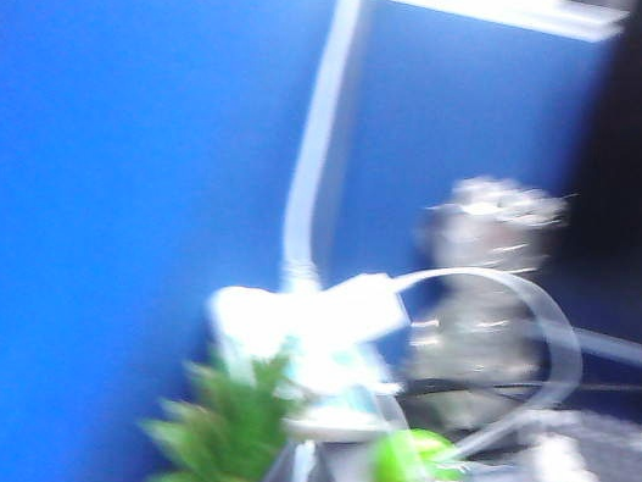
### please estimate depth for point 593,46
~52.0 centimetres

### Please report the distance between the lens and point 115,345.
~27.5 centimetres

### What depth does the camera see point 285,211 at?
~47.8 centimetres

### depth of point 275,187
~44.4 centimetres

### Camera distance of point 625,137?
~42.6 centimetres

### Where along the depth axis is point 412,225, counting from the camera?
~62.3 centimetres

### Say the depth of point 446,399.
~56.3 centimetres

